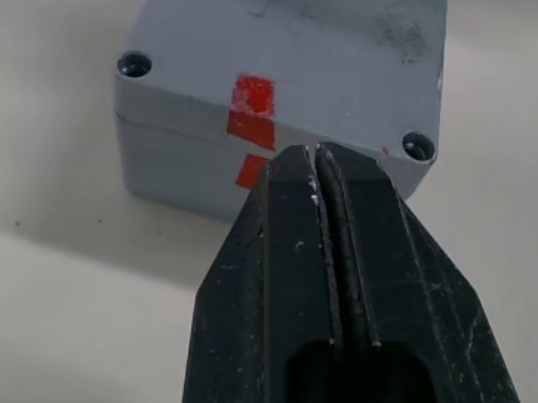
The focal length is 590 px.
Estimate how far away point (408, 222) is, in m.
0.070
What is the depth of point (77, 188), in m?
0.175
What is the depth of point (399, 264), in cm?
6.4
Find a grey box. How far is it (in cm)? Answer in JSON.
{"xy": [326, 21], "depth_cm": 14.8}
